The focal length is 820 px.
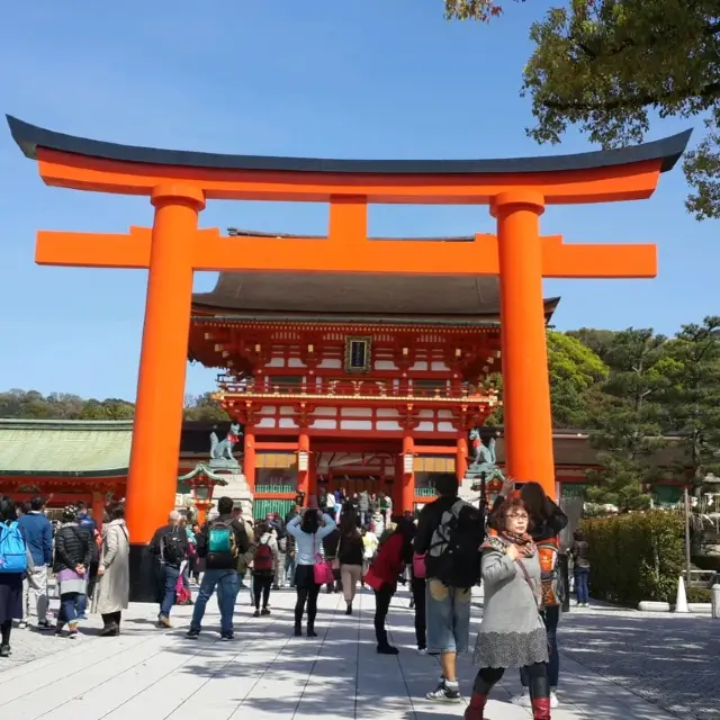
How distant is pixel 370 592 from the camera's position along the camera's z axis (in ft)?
51.8

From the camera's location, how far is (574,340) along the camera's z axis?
59.4 m

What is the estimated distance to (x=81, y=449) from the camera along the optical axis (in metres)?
26.1

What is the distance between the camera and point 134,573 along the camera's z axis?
12062 mm

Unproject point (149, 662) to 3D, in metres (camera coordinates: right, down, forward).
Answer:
(-1.84, 2.64, 7.12)

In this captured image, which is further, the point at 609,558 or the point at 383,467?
the point at 383,467

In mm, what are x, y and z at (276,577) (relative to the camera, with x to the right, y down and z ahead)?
(-1653, 4294, 16078)

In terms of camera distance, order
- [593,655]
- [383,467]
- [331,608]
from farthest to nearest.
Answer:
[383,467] > [331,608] > [593,655]

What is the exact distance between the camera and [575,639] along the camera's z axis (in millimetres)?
9547

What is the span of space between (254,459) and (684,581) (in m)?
13.3

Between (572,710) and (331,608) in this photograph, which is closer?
(572,710)

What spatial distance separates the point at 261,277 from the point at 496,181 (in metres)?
15.3

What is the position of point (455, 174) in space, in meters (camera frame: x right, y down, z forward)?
(1.58, -3.08, 13.59)

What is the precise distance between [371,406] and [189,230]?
1245 cm

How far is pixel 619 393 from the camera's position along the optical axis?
26.8m

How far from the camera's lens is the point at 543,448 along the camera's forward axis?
1278 centimetres

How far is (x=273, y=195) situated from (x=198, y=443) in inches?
666

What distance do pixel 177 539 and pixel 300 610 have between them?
173cm

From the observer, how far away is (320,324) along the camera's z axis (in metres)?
24.0

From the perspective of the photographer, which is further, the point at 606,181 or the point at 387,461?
the point at 387,461

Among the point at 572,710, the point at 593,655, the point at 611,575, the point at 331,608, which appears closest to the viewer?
the point at 572,710

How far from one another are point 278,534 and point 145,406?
16.7 ft

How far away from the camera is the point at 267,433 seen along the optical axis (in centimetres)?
2478
